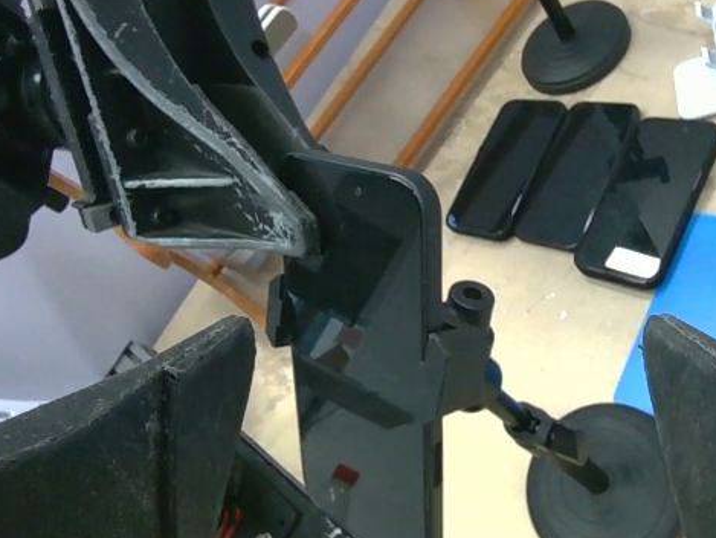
| the black phone at (629, 242) lateral position vs fingertips | Right by 13.7 cm |
| end effector advance needed to reach the black phone at (629, 242) | 25.1 cm |
